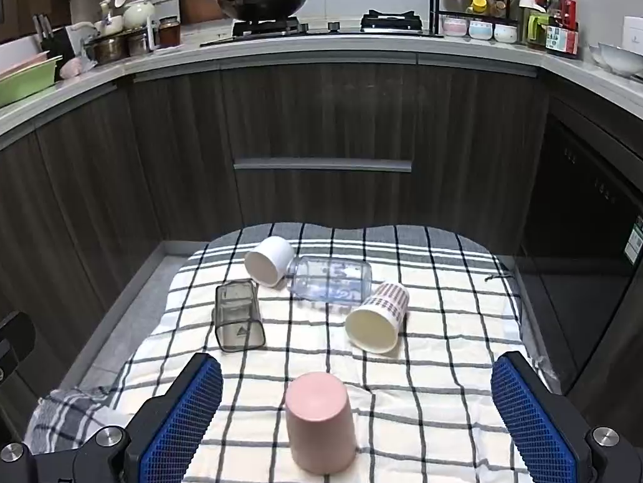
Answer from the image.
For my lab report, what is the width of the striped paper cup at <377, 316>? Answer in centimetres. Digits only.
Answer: 7.0
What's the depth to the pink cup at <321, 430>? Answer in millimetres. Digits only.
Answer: 322
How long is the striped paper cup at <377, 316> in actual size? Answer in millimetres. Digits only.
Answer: 100
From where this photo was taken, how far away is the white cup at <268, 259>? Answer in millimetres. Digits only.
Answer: 593
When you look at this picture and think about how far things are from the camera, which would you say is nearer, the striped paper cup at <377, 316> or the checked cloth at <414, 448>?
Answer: checked cloth
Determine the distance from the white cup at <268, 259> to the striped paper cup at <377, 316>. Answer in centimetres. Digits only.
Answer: 20.8
